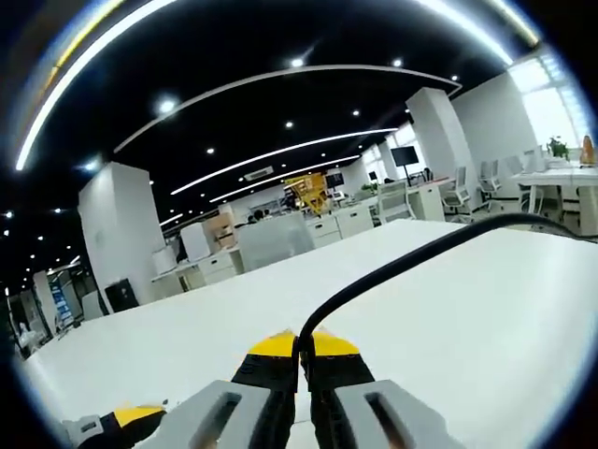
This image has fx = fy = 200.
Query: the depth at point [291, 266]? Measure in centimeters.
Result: About 67 centimeters
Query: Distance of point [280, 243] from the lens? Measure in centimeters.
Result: About 123 centimeters
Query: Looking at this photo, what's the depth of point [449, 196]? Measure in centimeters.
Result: About 241 centimeters
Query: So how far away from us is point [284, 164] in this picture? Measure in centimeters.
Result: About 457 centimeters
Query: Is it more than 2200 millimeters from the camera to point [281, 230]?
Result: No
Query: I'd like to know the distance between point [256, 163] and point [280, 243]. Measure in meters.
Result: About 3.84 meters
